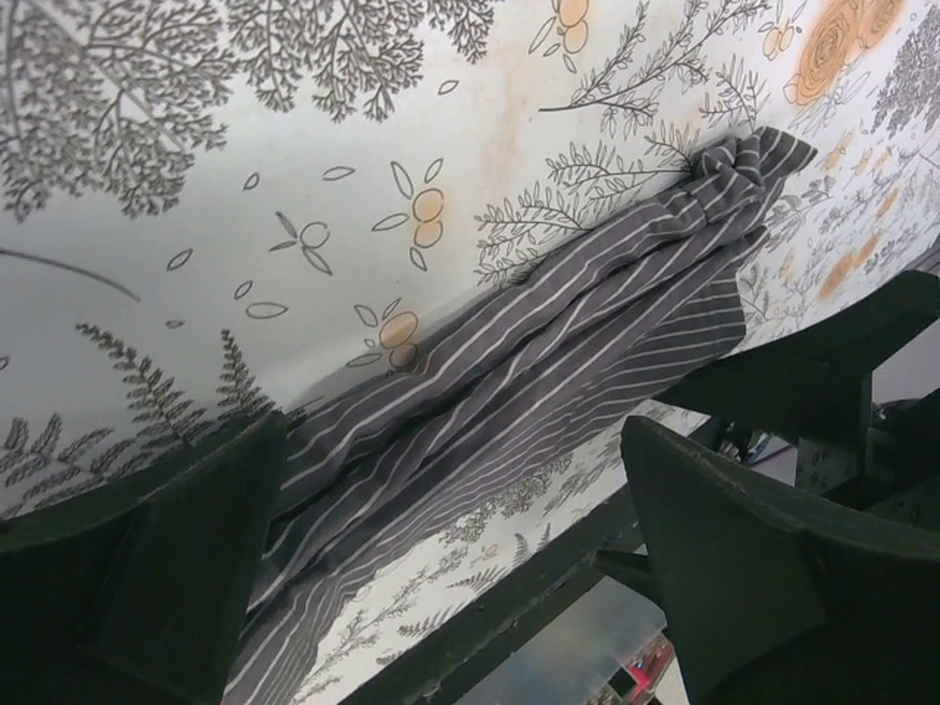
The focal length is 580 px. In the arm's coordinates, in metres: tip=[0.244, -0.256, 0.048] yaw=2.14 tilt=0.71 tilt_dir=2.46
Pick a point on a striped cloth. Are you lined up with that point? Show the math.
Striped cloth: at (635, 304)
Going straight down, the gripper lands at: (396, 376)
Offset right in the picture ≈ 0.093 m
Offset up in the picture ≈ -0.006 m (as if seen from straight overhead; perspective puts the point's pixel above the landing spot)
Picture right, in the arm's axes = (cos(yaw), sin(yaw)) = (cos(2.14), sin(2.14)) = (-0.539, 0.842)
Picture up, in the arm's axes = (-sin(yaw), cos(yaw)) = (-0.842, -0.539)
Move = offset right × picture right + offset up × picture up = 0.093 × (-0.539, 0.842) + (-0.006) × (-0.842, -0.539) = (-0.045, 0.082) m
Goal = tip + move = (0.244, -0.256) + (-0.045, 0.082) = (0.199, -0.174) m
Distance to move = √((-0.045)² + 0.082²) = 0.094 m
Lined up (within 0.02 m)? 0.094 ≥ 0.02, so no
